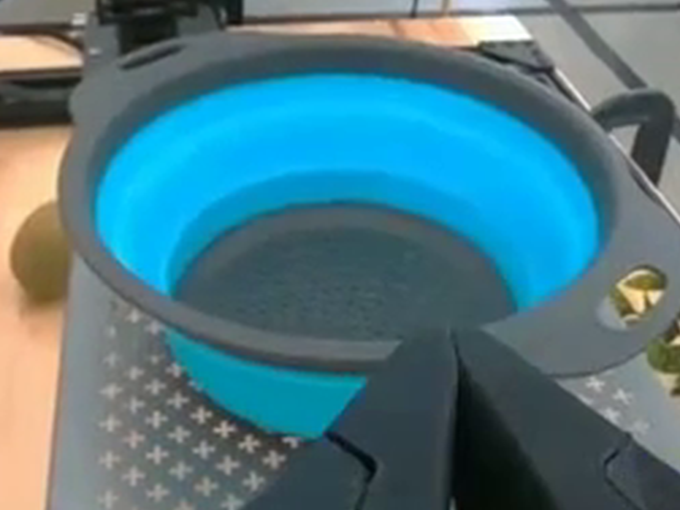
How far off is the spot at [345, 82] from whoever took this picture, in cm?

Roughly 38.6 cm

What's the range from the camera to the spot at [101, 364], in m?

Roughly 0.337 m

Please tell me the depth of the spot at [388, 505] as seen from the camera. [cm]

Roughly 6.3 cm

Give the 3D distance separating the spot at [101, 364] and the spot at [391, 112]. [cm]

Roughly 16.1 cm

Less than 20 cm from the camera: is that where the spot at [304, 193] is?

No

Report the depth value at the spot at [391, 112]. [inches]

Roughly 15.2 in

